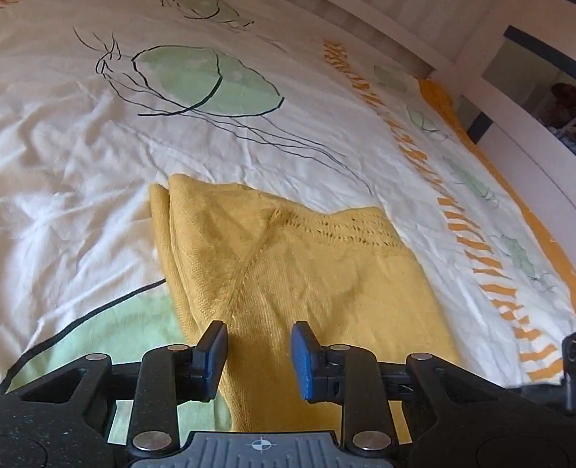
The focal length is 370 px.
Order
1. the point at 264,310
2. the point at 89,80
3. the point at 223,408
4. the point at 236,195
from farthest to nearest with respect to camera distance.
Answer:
the point at 89,80
the point at 236,195
the point at 264,310
the point at 223,408

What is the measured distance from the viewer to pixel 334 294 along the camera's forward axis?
0.247 meters

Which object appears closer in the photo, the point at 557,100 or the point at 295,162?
the point at 295,162

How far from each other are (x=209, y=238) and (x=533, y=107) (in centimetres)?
208.8

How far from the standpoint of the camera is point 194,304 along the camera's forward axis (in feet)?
0.613

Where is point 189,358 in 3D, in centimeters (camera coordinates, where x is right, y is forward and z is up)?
(-2.9, 10.3, -3.7)

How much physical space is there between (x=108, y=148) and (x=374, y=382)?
293mm

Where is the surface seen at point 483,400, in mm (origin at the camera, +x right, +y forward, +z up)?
(48, 74, -39)

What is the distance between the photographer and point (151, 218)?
0.841 ft

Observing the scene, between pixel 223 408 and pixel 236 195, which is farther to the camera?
pixel 236 195

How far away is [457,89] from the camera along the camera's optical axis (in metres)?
1.342

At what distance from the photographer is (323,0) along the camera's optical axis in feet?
3.814

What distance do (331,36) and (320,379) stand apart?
4.466 feet

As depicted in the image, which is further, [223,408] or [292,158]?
[292,158]

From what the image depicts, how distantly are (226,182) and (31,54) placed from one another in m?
0.300

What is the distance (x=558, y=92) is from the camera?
1.413 metres

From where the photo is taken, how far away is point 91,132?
0.290 meters

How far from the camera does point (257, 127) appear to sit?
0.465m

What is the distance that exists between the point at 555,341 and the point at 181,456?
556mm

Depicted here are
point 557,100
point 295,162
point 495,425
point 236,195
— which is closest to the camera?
point 495,425

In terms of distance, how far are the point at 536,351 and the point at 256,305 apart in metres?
0.437

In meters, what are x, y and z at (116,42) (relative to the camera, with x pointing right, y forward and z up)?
(-0.255, 0.469, 0.296)

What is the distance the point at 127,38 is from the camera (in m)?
0.499
